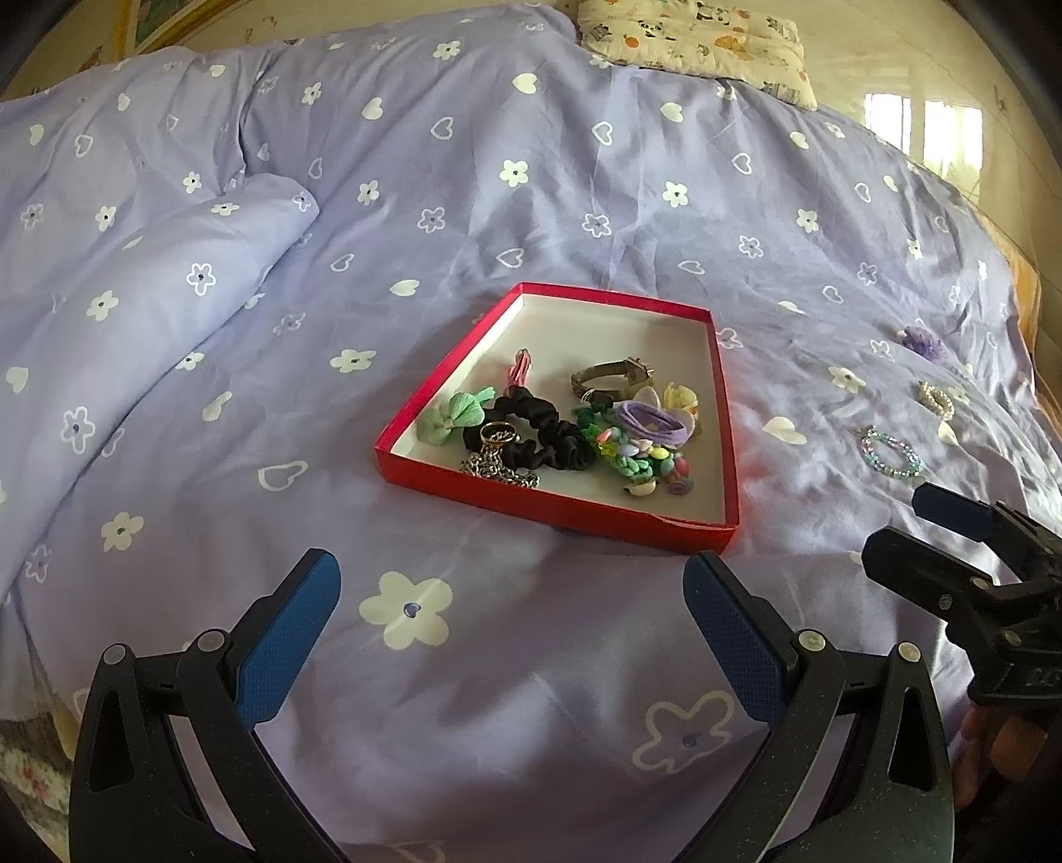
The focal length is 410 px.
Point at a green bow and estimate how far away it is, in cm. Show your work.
Location: (462, 411)
Edges: (419, 433), (494, 394)
Span in pixels = √((494 - 419)² + (433 - 394)²) = 85 px
True span ≈ 5.8 cm
Depth = focal length × true span / span in pixels = 410 × 5.8 / 85 = 28.0 cm
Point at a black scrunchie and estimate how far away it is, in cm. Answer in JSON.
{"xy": [565, 451], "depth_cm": 24.3}
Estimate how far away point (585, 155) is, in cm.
47.9
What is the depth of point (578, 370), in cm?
34.3
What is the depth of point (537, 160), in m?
0.493
